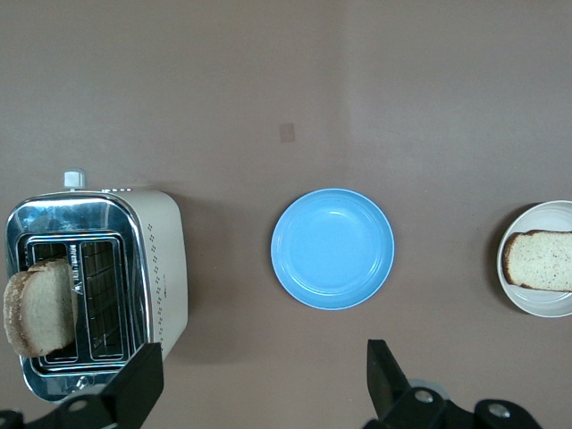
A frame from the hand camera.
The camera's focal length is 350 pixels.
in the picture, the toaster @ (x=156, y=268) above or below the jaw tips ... Above
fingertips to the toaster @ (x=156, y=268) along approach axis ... 10.3in
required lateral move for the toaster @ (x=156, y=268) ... Left
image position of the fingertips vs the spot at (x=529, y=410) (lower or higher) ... Higher
